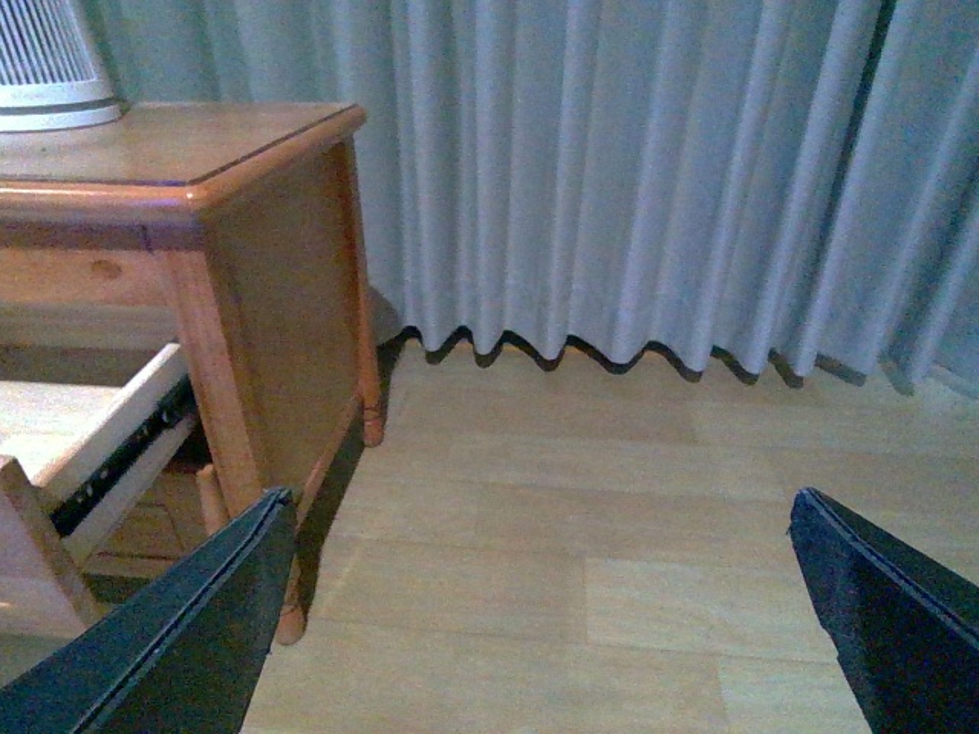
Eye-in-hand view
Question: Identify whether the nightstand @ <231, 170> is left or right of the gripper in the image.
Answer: left

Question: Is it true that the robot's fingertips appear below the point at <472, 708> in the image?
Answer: no

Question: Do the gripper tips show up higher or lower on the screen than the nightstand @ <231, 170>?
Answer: lower

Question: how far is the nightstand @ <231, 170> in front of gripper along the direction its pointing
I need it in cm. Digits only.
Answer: 39.6

